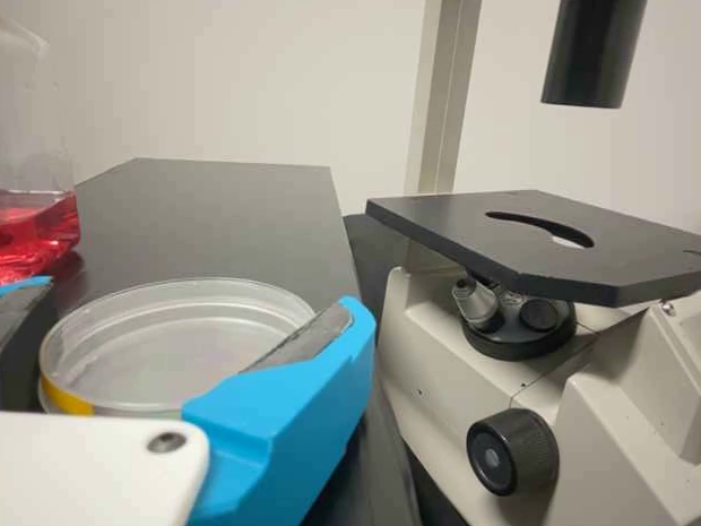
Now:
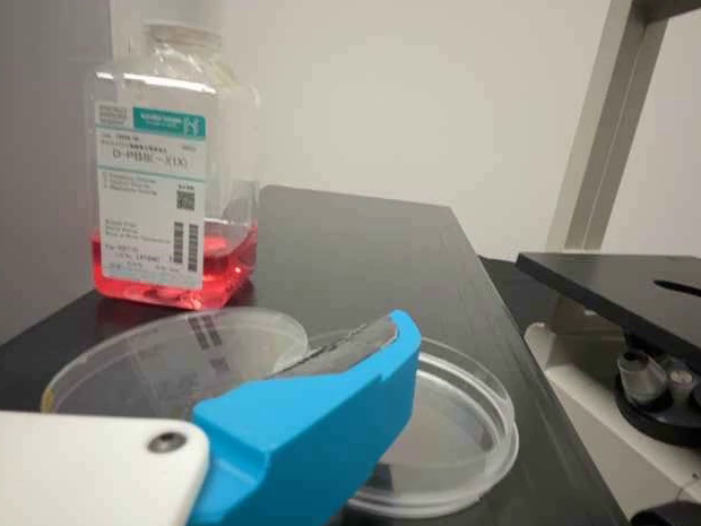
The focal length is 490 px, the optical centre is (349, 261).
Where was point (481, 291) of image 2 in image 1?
[330, 240]
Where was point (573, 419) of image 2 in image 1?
[429, 351]
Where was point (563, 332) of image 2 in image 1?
[417, 271]
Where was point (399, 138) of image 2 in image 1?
[286, 102]
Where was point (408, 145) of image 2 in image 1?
[296, 109]
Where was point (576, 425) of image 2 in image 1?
[431, 356]
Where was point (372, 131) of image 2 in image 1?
[257, 97]
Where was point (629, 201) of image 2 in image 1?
[508, 150]
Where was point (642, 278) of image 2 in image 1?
[476, 212]
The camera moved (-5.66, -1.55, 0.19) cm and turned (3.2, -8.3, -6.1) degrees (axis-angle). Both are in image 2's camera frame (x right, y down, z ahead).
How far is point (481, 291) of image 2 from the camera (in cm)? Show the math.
Same point in image 1: (330, 240)
Lens distortion: small
Corrected for the turn = (330, 240) rotated by (-3.2, 8.3, 6.1) degrees = (402, 269)
Shift in x = 402 - 481 = -79 px
Pixels from centre = 402 - 349 = 53 px
Depth = (focal length * move right - pixels from centre * move ahead) / shift = (490 * (-5.66) - 53 * 0.19) / (-79) = (-2773.4 - 10.07) / (-79) = -2783.47 / (-79) = 35.2 cm
